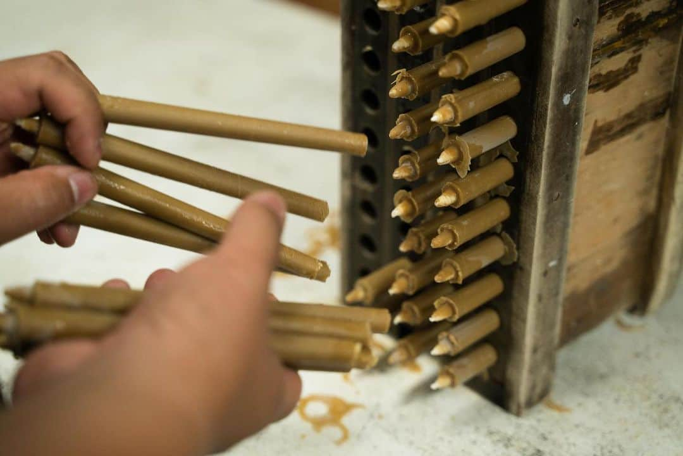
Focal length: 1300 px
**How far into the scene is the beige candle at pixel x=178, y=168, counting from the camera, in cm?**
The depth is 78.2 cm.

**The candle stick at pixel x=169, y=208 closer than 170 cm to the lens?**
Yes.

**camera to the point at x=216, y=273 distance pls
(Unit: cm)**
I'd say 66.3 cm.

